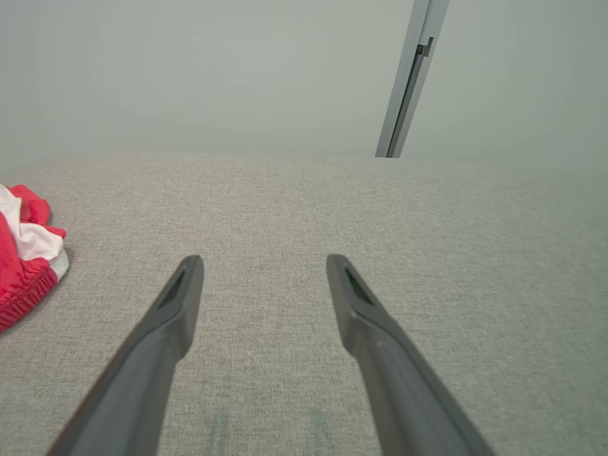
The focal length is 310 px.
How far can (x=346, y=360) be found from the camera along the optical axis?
17.6cm

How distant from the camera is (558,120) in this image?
0.755 meters

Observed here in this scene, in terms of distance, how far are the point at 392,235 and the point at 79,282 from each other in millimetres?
245

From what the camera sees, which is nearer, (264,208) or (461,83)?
(264,208)

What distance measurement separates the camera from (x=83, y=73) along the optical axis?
1.846 feet

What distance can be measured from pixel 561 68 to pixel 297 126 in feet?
1.853

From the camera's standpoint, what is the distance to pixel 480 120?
744 mm

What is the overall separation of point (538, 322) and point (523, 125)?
2.327 feet

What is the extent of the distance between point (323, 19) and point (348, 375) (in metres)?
0.623

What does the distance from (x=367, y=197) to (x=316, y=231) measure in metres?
0.089

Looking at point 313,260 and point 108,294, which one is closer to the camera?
point 108,294

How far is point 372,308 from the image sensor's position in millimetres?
80

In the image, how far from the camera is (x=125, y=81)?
22.97 inches

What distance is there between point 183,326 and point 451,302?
0.195 m

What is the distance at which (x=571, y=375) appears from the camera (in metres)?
0.188

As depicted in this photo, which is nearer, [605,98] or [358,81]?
[358,81]

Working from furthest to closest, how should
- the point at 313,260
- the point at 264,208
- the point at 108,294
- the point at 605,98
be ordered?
the point at 605,98 > the point at 264,208 > the point at 313,260 > the point at 108,294

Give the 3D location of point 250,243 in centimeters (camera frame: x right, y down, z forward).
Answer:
(-4.3, 1.3, 24.7)

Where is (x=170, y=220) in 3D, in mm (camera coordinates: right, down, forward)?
(-116, -6, 263)

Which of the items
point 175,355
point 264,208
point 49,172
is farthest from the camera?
point 49,172

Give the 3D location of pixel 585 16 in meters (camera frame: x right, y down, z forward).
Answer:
(0.551, -0.414, 0.639)

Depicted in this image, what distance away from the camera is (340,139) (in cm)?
72.2

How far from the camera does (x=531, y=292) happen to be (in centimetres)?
23.6
